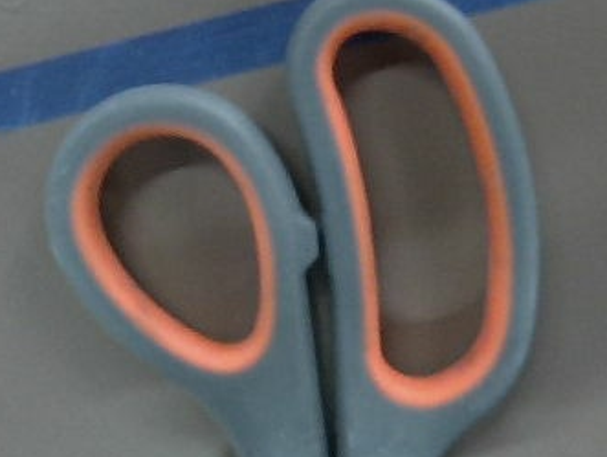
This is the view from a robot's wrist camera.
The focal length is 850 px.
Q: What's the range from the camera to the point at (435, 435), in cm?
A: 14.5 centimetres
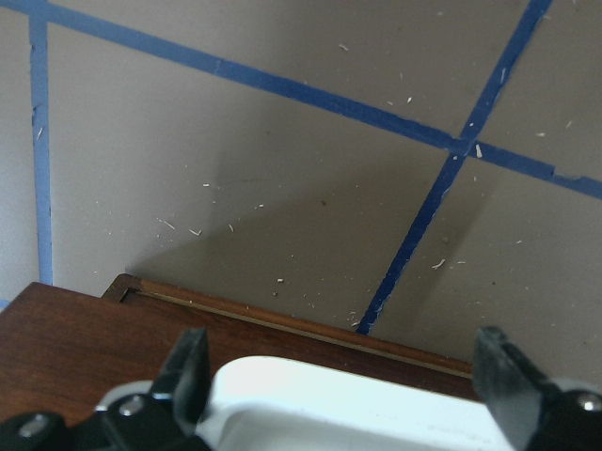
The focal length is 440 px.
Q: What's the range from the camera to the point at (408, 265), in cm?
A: 29.3 centimetres
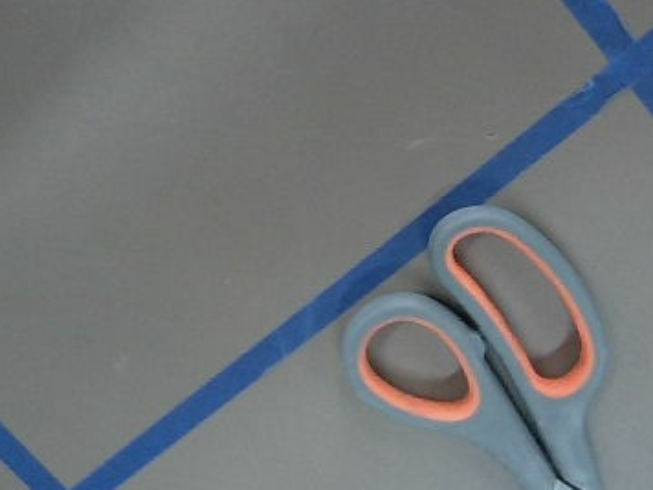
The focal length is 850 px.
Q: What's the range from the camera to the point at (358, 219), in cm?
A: 26.9 centimetres
